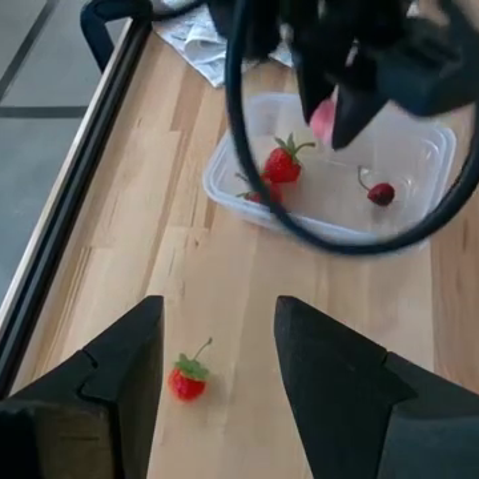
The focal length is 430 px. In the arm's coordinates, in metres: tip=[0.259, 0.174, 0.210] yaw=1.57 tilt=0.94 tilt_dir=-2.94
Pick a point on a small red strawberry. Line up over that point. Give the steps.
Small red strawberry: pixel (189, 374)
Going straight down, the gripper lands at: (290, 440)
Gap right in the picture ≈ -0.067 m
Gap up in the picture ≈ 0.046 m
Picture right, in the arm's axes = (cos(yaw), sin(yaw)) = (cos(1.57), sin(1.57)) = (0.001, 1.000)
Picture up, in the arm's axes = (-sin(yaw), cos(yaw)) = (-1.000, 0.001)
Move = gap right * picture right + gap up * picture up = -0.067 * (0.001, 1.000) + 0.046 * (-1.000, 0.001) = (-0.046, -0.067) m
Goal = tip + move = (0.259, 0.174) + (-0.046, -0.067) = (0.213, 0.107) m
Length of the move = sqrt((-0.046)^2 + (-0.067)^2) = 0.081 m
Already lined up (within 0.02 m)? 0.081 >= 0.02, so no
